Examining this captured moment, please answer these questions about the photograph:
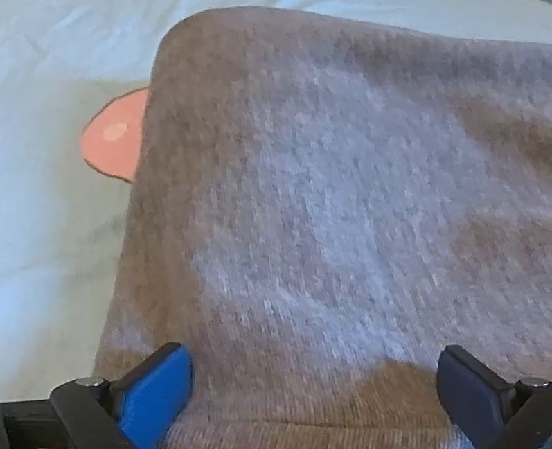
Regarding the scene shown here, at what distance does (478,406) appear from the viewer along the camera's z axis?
10.8 centimetres

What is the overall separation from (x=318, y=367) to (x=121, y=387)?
2.51 inches

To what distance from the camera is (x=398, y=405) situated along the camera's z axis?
0.138 metres

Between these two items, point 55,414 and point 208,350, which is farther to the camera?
point 208,350

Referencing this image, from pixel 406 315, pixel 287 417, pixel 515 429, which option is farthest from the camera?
pixel 406 315

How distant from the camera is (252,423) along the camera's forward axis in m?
0.136

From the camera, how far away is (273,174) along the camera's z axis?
0.631ft

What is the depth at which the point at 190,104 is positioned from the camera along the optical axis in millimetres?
219

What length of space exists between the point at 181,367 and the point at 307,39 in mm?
162

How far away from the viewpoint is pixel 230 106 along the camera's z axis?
21.1cm

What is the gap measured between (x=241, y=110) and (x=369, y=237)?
0.241ft

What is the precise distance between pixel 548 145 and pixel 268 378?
156mm

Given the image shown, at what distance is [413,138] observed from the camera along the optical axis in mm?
212

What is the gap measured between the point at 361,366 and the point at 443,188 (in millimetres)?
86

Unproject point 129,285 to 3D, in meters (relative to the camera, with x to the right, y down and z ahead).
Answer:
(-0.052, 0.021, 0.180)

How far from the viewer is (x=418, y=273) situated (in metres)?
0.179

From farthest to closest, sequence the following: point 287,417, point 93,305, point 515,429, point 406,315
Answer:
point 93,305 → point 406,315 → point 287,417 → point 515,429

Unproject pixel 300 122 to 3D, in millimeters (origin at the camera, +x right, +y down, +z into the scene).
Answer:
(9, -41, 207)

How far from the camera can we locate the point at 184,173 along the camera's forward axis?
0.200 m

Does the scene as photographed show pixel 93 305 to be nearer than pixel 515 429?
No

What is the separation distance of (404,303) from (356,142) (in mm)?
71

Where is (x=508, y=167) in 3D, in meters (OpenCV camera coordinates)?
(0.098, -0.025, 0.205)

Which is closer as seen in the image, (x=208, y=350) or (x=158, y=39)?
(x=208, y=350)
